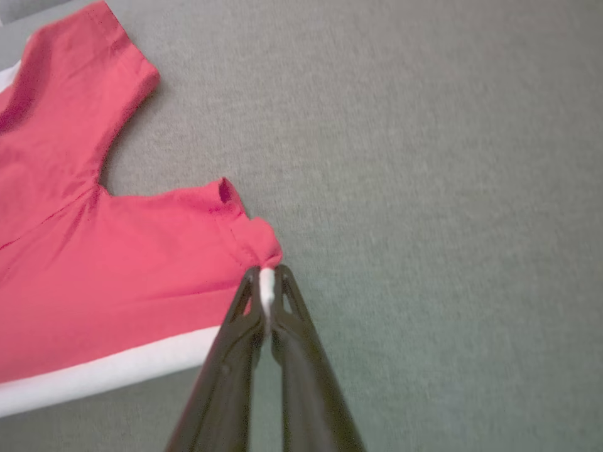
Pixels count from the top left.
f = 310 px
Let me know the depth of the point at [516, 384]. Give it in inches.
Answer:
About 7.1 in.
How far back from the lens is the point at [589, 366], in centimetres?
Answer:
About 18.2 cm.
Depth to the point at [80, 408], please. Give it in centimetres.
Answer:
About 18.7 cm.
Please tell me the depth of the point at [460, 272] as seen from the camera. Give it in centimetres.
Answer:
About 20.0 cm.
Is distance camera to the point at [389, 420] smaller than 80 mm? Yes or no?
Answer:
No.
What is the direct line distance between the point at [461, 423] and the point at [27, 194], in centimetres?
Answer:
About 32.7 cm.
